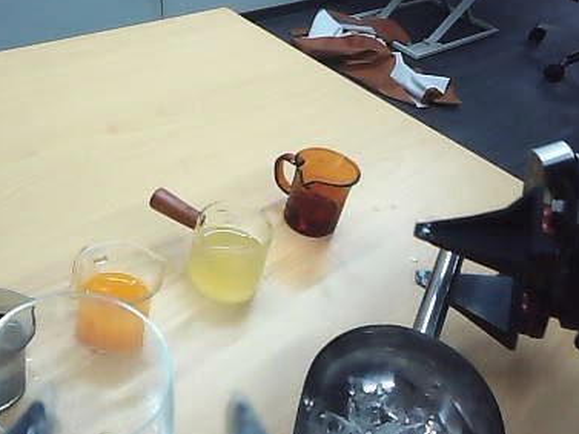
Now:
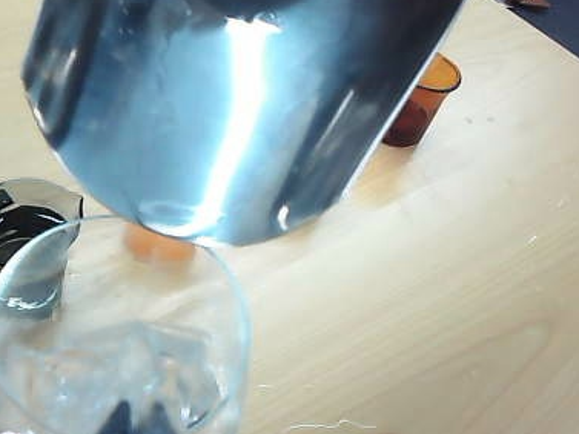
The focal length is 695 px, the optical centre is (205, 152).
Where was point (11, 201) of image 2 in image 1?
out of view
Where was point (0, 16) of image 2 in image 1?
out of view
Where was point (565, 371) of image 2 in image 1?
hidden
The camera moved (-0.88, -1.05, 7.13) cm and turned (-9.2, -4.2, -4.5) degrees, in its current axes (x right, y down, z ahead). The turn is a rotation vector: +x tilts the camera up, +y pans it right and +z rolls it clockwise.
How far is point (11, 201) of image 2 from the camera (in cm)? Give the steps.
Same point in image 1: out of view, so can't triangulate
Estimated depth ≈ 38.2 cm
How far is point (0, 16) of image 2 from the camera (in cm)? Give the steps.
Same point in image 1: out of view, so can't triangulate
Estimated depth ≈ 57.6 cm
